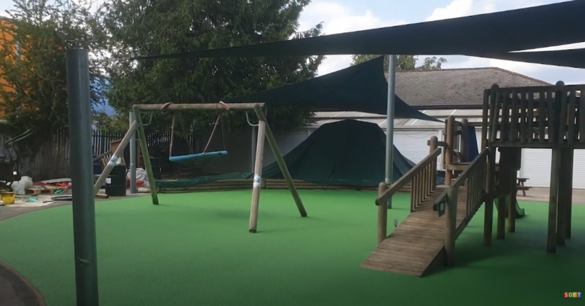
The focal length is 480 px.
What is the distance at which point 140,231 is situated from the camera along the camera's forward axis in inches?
252

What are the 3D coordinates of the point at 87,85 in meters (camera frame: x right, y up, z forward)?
(-1.18, 0.39, 2.76)

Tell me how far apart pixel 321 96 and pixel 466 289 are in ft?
18.3

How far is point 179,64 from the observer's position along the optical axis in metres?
13.8

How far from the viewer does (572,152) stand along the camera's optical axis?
594 cm

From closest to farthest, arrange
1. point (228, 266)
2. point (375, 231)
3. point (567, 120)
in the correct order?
point (228, 266) < point (567, 120) < point (375, 231)

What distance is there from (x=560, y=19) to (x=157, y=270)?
385 cm

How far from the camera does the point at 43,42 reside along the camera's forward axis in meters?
14.2

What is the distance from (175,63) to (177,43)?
0.56 m

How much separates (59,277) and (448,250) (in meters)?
3.64

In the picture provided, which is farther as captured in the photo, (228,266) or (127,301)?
(228,266)

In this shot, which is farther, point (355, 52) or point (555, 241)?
point (555, 241)

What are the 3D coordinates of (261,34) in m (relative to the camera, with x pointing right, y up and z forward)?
(-0.91, 3.47, 14.06)

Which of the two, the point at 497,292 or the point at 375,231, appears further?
the point at 375,231

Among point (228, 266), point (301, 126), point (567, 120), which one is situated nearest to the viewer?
point (228, 266)

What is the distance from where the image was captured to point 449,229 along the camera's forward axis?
4.80 m

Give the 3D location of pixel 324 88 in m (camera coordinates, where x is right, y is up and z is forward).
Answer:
(0.56, 1.14, 8.46)

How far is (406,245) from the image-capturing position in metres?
4.95

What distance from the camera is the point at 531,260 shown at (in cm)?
510

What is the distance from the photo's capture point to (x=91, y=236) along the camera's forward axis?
2.79 meters

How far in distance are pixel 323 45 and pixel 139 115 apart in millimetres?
5077

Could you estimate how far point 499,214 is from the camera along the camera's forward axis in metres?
6.29

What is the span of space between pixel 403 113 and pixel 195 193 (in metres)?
5.04
